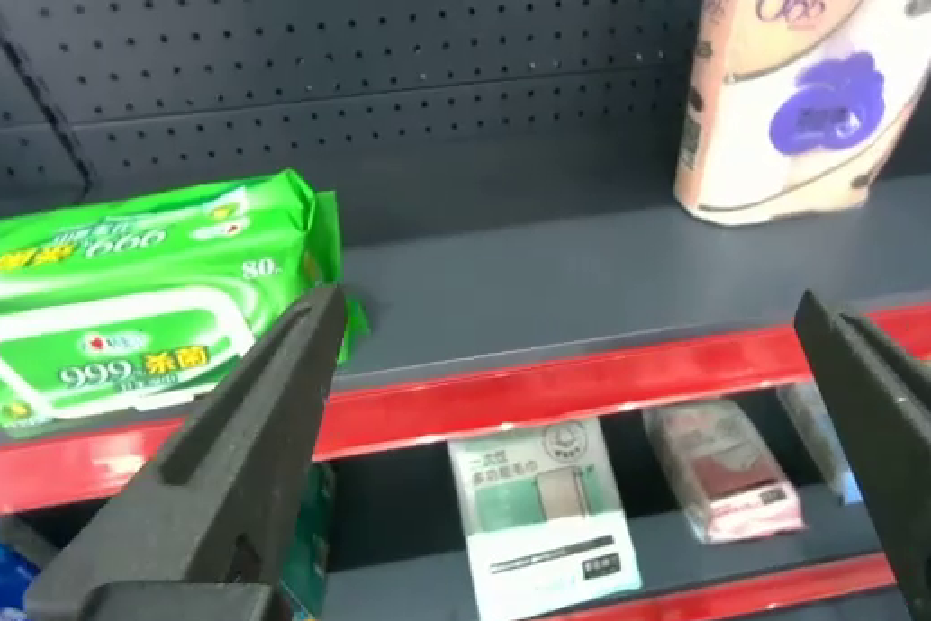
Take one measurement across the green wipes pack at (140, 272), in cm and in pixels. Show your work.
Actual size ≈ 11.1 cm
Opposite edges: (128, 201), (164, 406)
Apparent size = √((164 − 128)² + (406 − 201)²) = 208 px
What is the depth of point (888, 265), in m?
0.39
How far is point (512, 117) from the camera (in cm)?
56.8
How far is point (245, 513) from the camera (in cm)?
8.3
